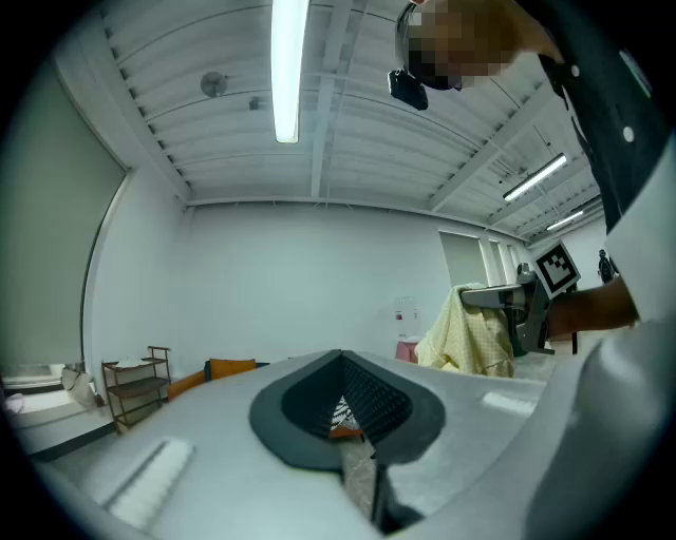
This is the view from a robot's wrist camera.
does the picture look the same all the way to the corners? no, it's a fisheye view with the corners gone black.
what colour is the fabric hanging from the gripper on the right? pale yellow
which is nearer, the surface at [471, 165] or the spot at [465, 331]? the spot at [465, 331]
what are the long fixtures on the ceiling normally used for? lighting up the room
